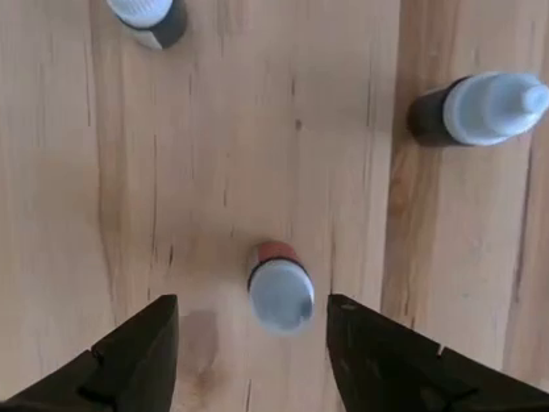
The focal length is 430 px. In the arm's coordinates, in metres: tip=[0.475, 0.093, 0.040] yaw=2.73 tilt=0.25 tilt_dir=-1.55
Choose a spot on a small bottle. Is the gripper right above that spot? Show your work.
Small bottle: pixel (470, 113)
Where the gripper would land: (258, 311)
Gap right in the image ≈ 0.051 m
Gap up in the image ≈ 0.050 m
Image right, in the arm's axes = (cos(yaw), sin(yaw)) = (cos(2.73), sin(2.73)) = (-0.916, 0.400)
Image up, in the arm's axes = (-sin(yaw), cos(yaw)) = (-0.400, -0.916)
Move = gap right * image right + gap up * image up = 0.051 * (-0.916, 0.400) + 0.050 * (-0.400, -0.916) = (-0.067, -0.025) m
Goal = tip + move = (0.475, 0.093) + (-0.067, -0.025) = (0.408, 0.068) m
Length of the move = sqrt((-0.067)^2 + (-0.025)^2) = 0.072 m
Lined up (within 0.02 m)? 0.072 >= 0.02, so no
